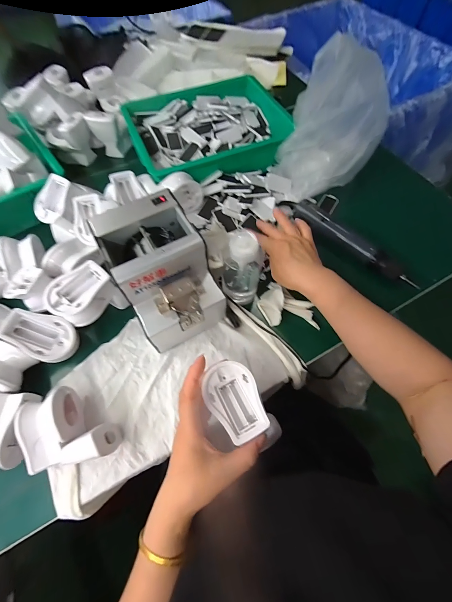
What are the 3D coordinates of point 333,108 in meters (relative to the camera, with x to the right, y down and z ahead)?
(0.188, -0.335, 0.458)

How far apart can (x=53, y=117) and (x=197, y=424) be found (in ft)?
2.347

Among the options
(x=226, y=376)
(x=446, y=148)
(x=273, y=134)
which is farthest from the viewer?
(x=446, y=148)

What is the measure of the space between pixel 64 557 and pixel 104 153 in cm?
119.8

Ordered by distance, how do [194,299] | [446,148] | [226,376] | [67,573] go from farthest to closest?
[446,148] > [67,573] > [194,299] > [226,376]

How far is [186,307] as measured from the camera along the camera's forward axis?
37.3 cm

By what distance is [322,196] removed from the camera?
1.824ft

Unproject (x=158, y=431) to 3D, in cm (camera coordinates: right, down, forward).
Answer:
(-9.6, 18.7, 37.9)

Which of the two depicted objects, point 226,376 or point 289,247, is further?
point 289,247

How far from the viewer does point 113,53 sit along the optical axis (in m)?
0.695

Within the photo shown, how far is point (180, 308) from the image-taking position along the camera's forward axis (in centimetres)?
37.0

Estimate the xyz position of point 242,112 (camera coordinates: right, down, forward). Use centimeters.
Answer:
(4.2, -47.2, 65.7)

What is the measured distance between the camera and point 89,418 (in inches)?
14.89

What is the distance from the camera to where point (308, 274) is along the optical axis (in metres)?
0.389

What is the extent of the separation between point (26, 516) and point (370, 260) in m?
0.682

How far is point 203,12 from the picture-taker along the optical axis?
3.342 ft

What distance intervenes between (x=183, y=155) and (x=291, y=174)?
0.801 feet

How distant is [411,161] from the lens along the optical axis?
83.1cm

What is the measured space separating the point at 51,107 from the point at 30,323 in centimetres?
48.7

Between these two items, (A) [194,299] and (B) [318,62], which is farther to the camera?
(B) [318,62]

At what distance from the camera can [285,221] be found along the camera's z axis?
44.9 centimetres

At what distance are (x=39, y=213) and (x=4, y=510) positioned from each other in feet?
1.558
